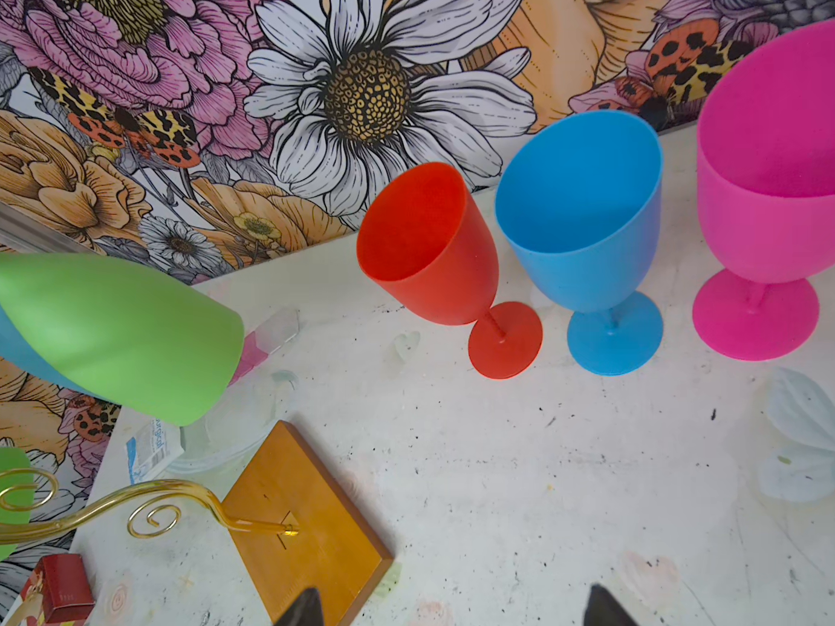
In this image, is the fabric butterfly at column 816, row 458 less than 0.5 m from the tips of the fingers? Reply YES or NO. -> YES
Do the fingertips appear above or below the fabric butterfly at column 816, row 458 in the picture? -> below
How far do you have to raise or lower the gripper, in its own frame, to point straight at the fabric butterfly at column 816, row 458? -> 0.070 m down
